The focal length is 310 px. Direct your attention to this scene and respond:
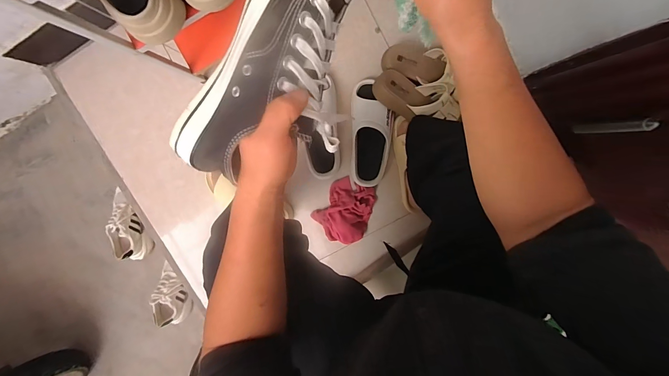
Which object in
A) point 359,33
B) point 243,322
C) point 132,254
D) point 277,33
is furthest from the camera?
point 132,254

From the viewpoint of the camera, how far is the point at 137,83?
0.812m

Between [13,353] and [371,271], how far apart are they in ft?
4.392

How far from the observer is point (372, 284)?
2.641 ft

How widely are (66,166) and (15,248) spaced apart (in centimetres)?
34.8

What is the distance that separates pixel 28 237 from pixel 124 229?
1.337 feet

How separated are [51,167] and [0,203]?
0.233m

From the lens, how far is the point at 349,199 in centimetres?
80.5

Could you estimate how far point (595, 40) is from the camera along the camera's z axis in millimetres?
456

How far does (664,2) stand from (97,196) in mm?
1367

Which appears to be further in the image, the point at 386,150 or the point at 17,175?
the point at 17,175

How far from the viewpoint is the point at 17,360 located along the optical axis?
111.3cm

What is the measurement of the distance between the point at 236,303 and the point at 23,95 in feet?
3.518

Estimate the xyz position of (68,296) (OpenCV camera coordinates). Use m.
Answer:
(-0.912, 0.372, 1.045)

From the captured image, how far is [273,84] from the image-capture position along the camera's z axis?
23.8 centimetres

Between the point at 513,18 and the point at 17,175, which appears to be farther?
the point at 17,175

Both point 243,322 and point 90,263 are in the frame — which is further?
point 90,263

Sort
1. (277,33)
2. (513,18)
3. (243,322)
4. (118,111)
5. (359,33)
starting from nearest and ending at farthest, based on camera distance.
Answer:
(277,33)
(243,322)
(513,18)
(359,33)
(118,111)

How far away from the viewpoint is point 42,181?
1005 millimetres

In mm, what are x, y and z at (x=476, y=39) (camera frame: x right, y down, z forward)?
(111, -116, 239)

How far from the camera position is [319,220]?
2.698 feet

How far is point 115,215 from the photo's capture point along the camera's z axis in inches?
36.43

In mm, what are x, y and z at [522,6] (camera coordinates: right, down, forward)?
(345, -334, 559)
